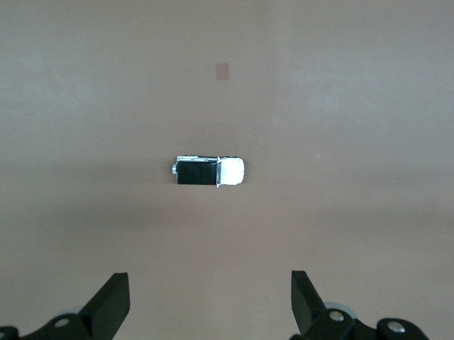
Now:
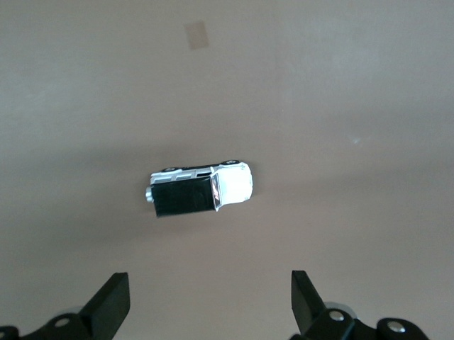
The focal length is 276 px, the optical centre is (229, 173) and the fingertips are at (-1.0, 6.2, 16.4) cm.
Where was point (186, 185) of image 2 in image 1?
[200, 165]
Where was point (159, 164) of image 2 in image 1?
[183, 151]
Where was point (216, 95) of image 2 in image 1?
[228, 111]
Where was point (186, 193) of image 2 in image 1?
[199, 170]
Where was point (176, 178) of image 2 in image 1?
[194, 160]
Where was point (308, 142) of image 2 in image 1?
[285, 152]
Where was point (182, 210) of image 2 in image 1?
[195, 182]
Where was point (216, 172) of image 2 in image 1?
[220, 160]
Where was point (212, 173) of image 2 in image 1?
[218, 161]
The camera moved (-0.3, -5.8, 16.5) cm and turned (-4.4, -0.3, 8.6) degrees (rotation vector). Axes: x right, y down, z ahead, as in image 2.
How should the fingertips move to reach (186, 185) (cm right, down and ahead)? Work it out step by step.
In image 1: (200, 165)
Lens distortion: small
With the camera's turn undone = (200, 165) rotated by (4.4, 0.3, -8.6) degrees = (199, 148)
Shift in y = 148 - 185 = -37 px
Pixels from centre = 148 - 173 = -25 px
Depth = (focal length * move down - pixels from centre * move ahead) / shift = (276 * (-5.8) - (-25) * 16.5) / (-37) = (-1600.8 - (-412.5)) / (-37) = -1188.3 / (-37) = 32.1 cm
Right of the camera = (x - centre x) * depth / focal length = (186 - 229) * 32.1 / 276 = -5.0 cm
Down from the camera = (y - centre y) * depth / focal length = (185 - 173) * 32.1 / 276 = 1.4 cm
From the fingertips = (right, down, depth) - fingertips = (-5.0, 1.4, 32.1) - (-1.0, 6.2, 16.4) = (-4.0, -4.8, 15.7) cm
Would the fingertips close on that exact spot? no
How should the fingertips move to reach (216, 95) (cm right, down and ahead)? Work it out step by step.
In image 1: (228, 111)
Lens distortion: small
With the camera's turn undone = (228, 111) rotated by (4.4, 0.3, -8.6) degrees = (218, 89)
Shift in y = 89 - 95 = -6 px, too small to triangulate
Depth: about 34.3 cm
Right of the camera = (x - centre x) * depth / focal length = (216 - 229) * 34.3 / 276 = -1.6 cm
Down from the camera = (y - centre y) * depth / focal length = (95 - 173) * 34.3 / 276 = -9.7 cm
From the fingertips = (right, down, depth) - fingertips = (-1.6, -9.7, 34.3) - (-1.0, 6.2, 16.4) = (-0.6, -15.9, 17.9) cm
Would the fingertips close on that exact spot? no
